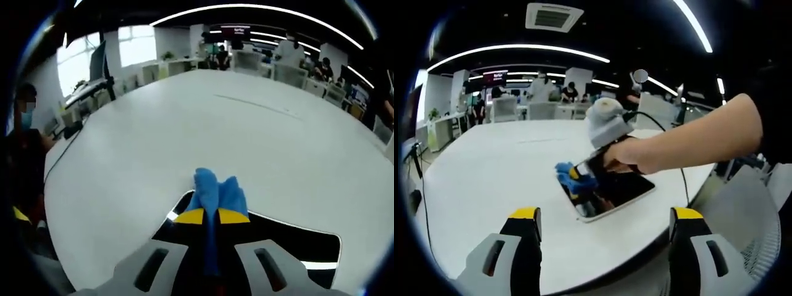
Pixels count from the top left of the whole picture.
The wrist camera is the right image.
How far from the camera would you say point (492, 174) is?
259 millimetres.

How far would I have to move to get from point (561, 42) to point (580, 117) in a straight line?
2748 millimetres.

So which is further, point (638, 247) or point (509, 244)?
Point (638, 247).

